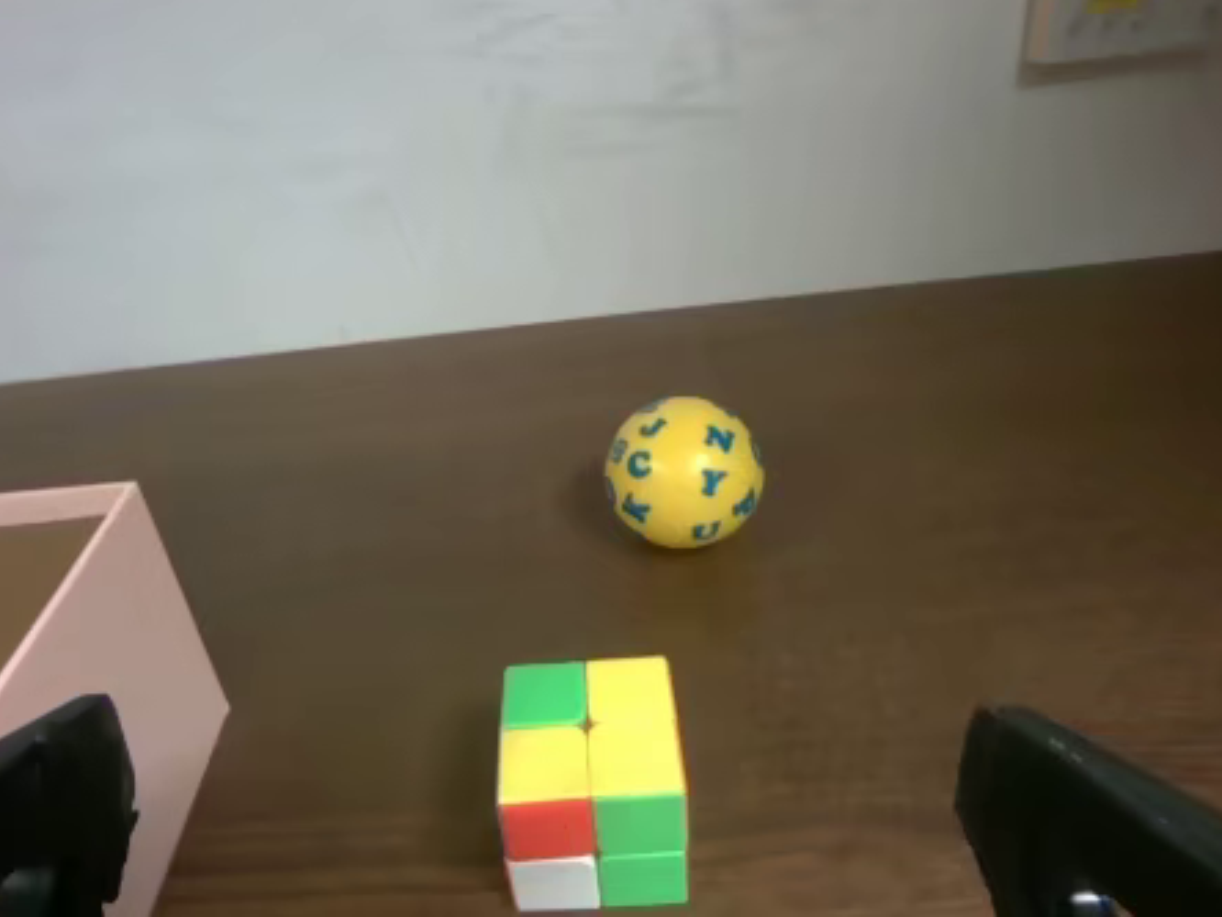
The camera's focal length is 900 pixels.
the ball width estimate (inches): 2.5
real distance the colour cube at pixel (593, 775) to the ball at pixel (683, 458) (inches): 5.9
the colour cube at pixel (593, 775) range from camera (inches): 9.2
the ball z distance from camera (inches): 14.0
